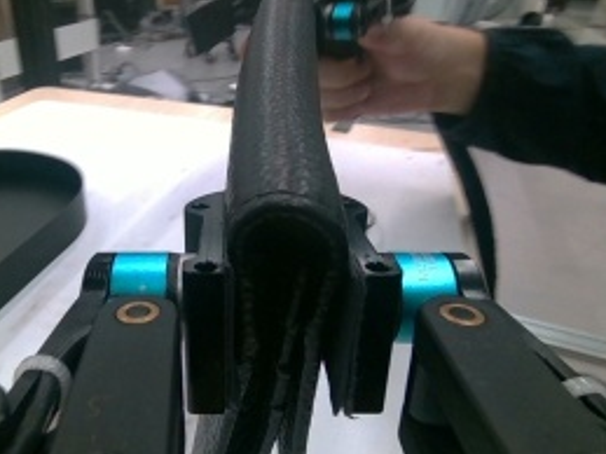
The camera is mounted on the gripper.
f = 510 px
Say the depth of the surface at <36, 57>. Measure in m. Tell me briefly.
From where the picture was taken, the surface at <36, 57> is about 1.288 metres away.
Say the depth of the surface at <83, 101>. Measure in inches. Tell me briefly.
The distance from the camera to the surface at <83, 101> is 25.8 inches.
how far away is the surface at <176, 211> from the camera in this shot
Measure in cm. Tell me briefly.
From where the picture was taken, the surface at <176, 211> is about 40.4 centimetres away.
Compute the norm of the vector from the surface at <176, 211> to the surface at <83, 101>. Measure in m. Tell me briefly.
From the surface at <176, 211> to the surface at <83, 101> it is 0.355 metres.
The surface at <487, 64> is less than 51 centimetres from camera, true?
Yes
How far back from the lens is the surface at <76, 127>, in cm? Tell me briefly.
Looking through the camera, the surface at <76, 127> is about 54.6 centimetres away.
